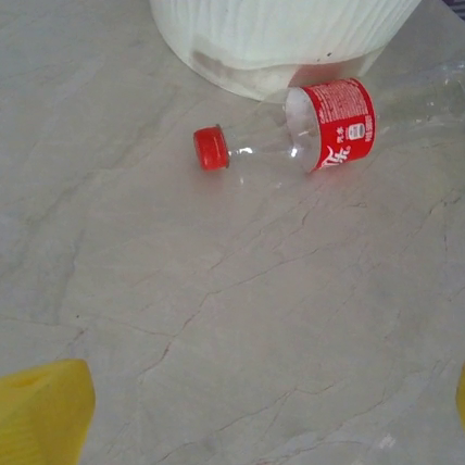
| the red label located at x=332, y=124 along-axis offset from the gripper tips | 237 millimetres |
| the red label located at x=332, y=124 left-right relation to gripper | right |
